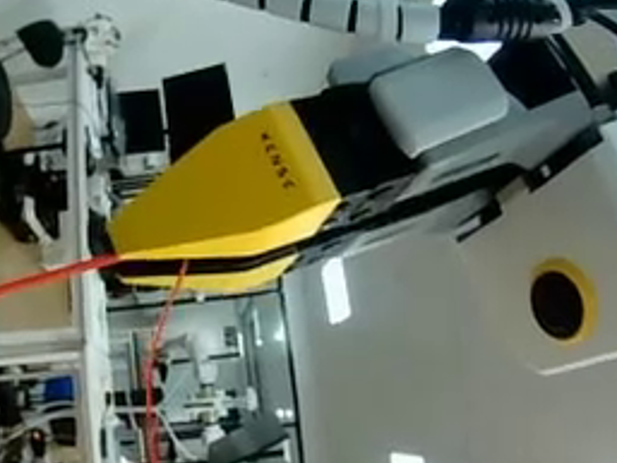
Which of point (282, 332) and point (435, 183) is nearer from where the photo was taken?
point (435, 183)

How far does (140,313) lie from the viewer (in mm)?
5198

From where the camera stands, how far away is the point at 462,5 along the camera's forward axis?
10.2cm

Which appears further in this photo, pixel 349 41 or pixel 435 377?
pixel 349 41

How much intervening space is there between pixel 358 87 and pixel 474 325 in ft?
9.51

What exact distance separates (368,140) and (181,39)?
3.54 meters

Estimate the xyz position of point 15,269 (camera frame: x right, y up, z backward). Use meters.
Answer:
(-1.860, -0.231, -2.846)

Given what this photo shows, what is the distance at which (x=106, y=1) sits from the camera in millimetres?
2713

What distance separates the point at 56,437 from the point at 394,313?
2538 millimetres

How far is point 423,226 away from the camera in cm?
17.7

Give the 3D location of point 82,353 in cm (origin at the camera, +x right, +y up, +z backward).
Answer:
(-77.3, -42.7, -159.4)

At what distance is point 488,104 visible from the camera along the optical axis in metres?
0.11

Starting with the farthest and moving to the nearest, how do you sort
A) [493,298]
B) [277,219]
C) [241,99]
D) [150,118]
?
[241,99] → [150,118] → [493,298] → [277,219]

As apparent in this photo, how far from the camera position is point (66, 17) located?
8.916 feet

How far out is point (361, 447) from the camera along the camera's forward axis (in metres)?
4.27

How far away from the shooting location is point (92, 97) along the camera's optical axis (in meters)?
2.19

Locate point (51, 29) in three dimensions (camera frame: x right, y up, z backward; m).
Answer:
(-0.839, 0.729, -1.496)

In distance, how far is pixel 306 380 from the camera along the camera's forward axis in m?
5.42

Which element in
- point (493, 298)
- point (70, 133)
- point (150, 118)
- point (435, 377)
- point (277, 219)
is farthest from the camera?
point (435, 377)

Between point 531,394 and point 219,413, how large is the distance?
5.832ft

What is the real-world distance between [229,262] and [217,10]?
133.15 inches

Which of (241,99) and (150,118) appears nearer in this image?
(150,118)

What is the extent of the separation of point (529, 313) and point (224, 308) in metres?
5.66
